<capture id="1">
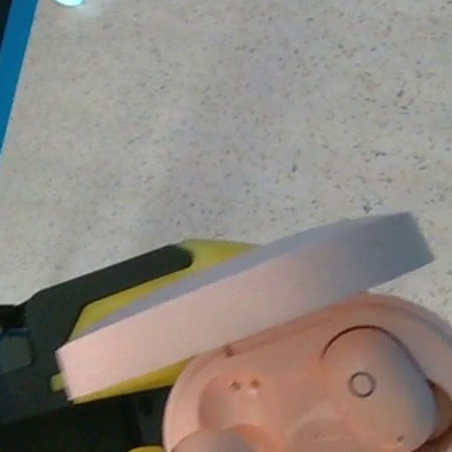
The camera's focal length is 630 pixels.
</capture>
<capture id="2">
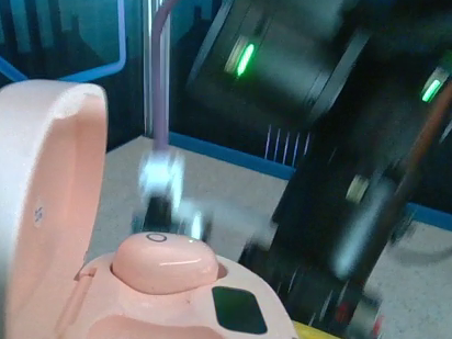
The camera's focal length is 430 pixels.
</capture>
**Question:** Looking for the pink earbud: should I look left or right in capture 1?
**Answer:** Right.

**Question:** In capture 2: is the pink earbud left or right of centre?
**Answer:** Left.

